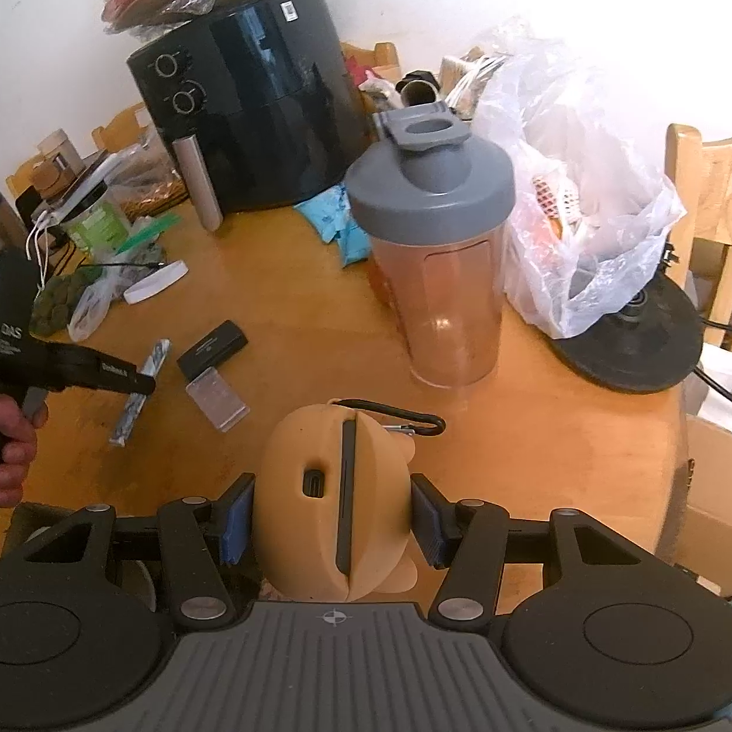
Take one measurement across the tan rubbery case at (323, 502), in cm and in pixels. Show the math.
True size ≈ 4.3 cm
Edge pixels: (254, 503), (410, 501)
Size in pixels = √((410 - 254)² + (503 - 501)²) = 156 px
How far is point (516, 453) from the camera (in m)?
0.282
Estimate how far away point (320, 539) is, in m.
0.104
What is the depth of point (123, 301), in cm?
53.8
